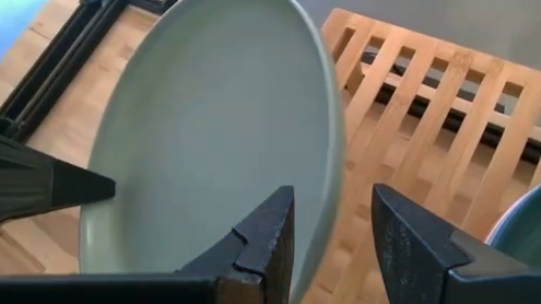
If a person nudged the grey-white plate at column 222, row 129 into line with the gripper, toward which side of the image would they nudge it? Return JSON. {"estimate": "right"}
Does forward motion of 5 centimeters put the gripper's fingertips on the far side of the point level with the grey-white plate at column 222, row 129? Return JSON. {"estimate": false}
